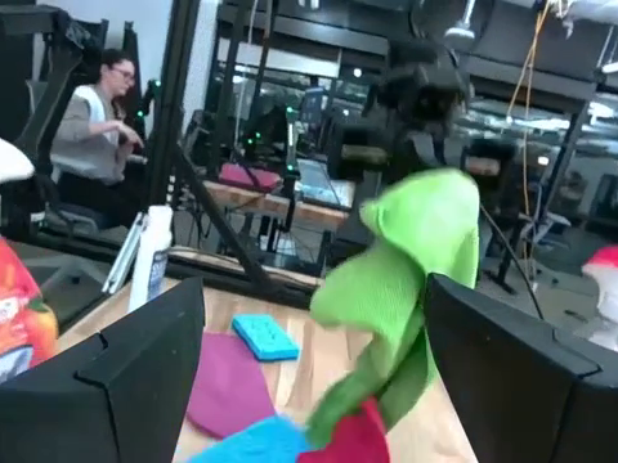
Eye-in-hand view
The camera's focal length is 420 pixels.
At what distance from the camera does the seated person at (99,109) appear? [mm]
Close to 2091 mm.
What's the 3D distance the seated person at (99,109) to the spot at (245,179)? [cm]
approx 89.3 cm
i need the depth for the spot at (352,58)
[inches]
168.2 in from the camera.
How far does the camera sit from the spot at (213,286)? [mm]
Somewhere near 743 mm.
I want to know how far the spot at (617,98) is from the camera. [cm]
The depth is 455.4 cm.
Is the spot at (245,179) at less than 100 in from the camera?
Yes.
